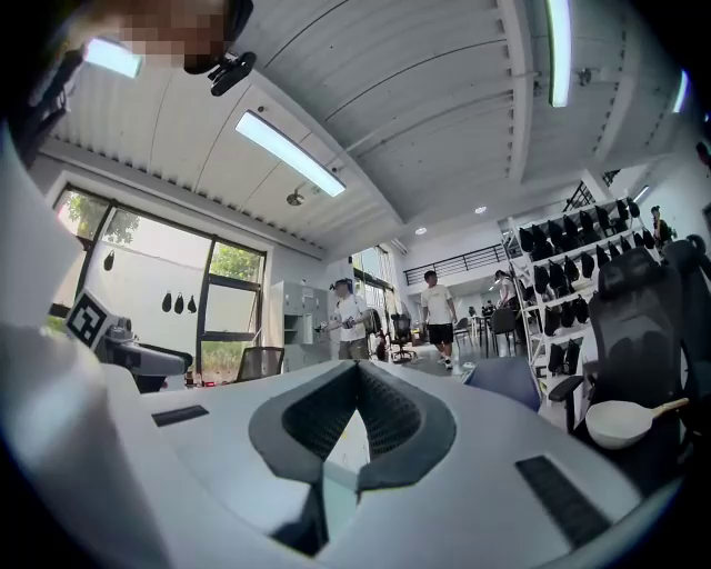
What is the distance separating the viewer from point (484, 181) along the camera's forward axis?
2019 mm

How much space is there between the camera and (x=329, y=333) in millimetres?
2783

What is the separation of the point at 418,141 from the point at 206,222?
2992mm

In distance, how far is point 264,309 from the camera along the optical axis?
8.186ft

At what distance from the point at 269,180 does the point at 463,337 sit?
216.94 inches

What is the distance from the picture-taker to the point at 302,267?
3.310 metres

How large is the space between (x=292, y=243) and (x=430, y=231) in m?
3.641

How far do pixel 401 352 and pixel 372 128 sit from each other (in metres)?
4.232

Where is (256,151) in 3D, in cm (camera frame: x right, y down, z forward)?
(-110.8, -139.3, 141.5)

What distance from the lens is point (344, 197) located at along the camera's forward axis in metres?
2.317

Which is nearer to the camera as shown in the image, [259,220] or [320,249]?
[259,220]

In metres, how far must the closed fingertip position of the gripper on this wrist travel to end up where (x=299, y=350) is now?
2.454

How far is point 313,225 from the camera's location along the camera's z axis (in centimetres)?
287.5

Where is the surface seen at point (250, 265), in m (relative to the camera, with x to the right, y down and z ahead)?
(-1.915, -0.247, 2.720)

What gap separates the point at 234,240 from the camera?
2.455 metres

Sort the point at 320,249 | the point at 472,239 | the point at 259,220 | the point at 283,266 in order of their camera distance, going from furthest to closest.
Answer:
the point at 472,239 → the point at 320,249 → the point at 283,266 → the point at 259,220

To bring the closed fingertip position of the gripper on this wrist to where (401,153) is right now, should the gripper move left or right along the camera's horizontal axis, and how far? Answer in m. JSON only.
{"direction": "right", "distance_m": 0.527}

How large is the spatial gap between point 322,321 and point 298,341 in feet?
1.895

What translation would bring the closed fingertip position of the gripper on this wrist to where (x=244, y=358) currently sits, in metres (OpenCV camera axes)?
(-1.122, 0.748, 1.310)

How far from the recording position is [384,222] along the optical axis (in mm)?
2936

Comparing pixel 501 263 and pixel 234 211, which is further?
pixel 501 263

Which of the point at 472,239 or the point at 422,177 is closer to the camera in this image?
the point at 422,177

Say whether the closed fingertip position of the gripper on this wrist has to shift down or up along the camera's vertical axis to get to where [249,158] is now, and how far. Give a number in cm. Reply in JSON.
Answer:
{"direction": "up", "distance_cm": 141.8}

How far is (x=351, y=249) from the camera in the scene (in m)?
3.366

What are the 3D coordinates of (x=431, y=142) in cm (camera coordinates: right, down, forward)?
(84.8, -155.4, 151.8)

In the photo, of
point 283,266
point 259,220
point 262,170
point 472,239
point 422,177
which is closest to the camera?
point 262,170

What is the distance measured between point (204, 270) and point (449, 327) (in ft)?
12.778
